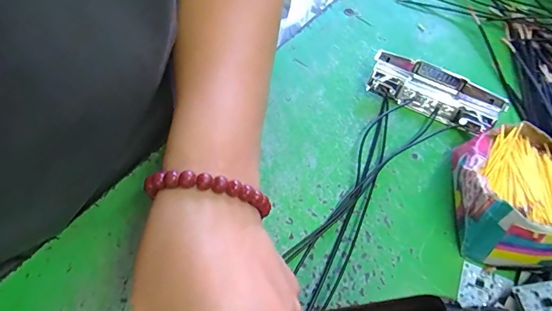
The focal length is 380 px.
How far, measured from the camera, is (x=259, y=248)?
0.608 ft

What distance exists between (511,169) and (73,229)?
0.279 metres

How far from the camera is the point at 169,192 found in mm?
179

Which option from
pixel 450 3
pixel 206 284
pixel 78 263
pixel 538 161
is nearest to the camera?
pixel 206 284

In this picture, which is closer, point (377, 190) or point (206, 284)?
point (206, 284)

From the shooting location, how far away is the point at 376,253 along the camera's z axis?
0.243 m

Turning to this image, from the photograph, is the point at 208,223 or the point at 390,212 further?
the point at 390,212

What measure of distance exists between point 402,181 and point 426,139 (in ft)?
0.132

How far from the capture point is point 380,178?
0.877 ft

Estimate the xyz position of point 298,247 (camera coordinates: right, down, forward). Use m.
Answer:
(0.014, 0.058, 0.242)

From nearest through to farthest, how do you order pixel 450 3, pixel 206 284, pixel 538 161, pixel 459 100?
pixel 206 284 → pixel 538 161 → pixel 459 100 → pixel 450 3

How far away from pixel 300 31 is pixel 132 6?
0.195 meters

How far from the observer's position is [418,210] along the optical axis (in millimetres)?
260

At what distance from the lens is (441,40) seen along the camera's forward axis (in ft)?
1.132

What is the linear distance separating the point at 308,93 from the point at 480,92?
131mm

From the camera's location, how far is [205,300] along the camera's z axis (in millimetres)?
156

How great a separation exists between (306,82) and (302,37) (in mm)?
52

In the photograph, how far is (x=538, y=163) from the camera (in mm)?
253

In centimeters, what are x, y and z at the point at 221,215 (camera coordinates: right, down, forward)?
(-2.5, 2.8, 17.8)

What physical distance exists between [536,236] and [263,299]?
0.157m

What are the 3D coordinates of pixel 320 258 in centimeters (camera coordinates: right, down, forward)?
(2.8, 6.4, 23.9)

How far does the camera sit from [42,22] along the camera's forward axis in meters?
0.140

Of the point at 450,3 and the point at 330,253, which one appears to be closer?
the point at 330,253
